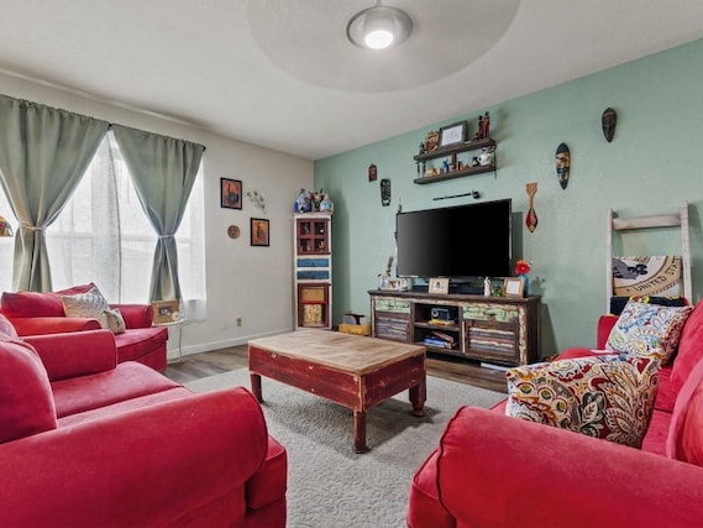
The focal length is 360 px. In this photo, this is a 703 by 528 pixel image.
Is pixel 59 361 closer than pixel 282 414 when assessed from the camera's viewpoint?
Yes

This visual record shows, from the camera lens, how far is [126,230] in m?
3.49

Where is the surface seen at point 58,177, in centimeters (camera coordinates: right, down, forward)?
(-247, -73, 297)

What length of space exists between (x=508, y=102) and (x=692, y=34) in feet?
4.21

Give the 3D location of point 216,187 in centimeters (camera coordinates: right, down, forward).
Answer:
(-157, -89, 416)

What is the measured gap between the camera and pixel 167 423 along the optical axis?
2.78ft

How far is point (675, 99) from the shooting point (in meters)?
2.78

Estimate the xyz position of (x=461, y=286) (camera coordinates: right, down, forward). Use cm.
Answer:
(115, 23, 383)

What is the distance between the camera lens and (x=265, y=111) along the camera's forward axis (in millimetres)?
3605

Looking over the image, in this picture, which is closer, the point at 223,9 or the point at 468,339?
the point at 223,9

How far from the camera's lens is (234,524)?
96 centimetres

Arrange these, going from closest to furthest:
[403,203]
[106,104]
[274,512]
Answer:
[274,512]
[106,104]
[403,203]

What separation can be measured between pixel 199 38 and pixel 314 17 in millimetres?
1368

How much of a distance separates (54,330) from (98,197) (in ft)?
5.49

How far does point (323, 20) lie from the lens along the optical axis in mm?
1534

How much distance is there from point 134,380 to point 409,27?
6.85 ft

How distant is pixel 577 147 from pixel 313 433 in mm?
3160

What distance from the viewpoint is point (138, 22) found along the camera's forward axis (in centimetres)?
225

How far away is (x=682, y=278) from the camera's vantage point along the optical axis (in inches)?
105

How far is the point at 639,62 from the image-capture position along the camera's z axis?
114 inches

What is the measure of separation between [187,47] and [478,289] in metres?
3.27

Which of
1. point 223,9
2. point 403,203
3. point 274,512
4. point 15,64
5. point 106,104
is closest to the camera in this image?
point 274,512

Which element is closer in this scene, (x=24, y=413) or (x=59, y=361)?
(x=24, y=413)
